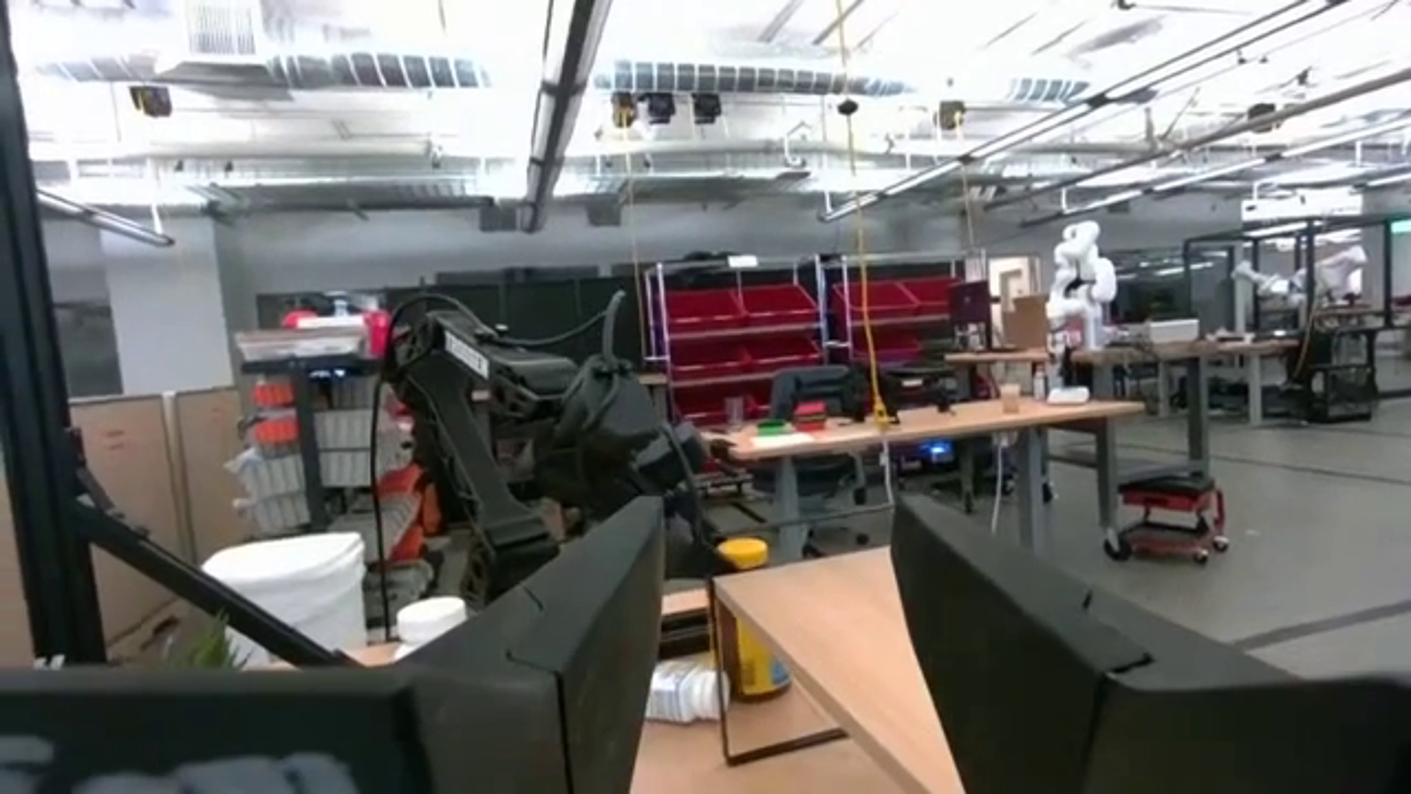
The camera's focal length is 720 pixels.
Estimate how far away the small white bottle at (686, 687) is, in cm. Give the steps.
Real size: about 4.8 cm
Edges: (683, 721), (690, 662)
Size in the image = sqrt((690 - 683)^2 + (721 - 662)^2) = 59 px
Depth = focal length * real size / size in the image = 720 * 4.8 / 59 = 58.6 cm
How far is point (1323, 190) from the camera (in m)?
5.377
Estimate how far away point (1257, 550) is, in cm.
320.1
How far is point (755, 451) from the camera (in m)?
2.594
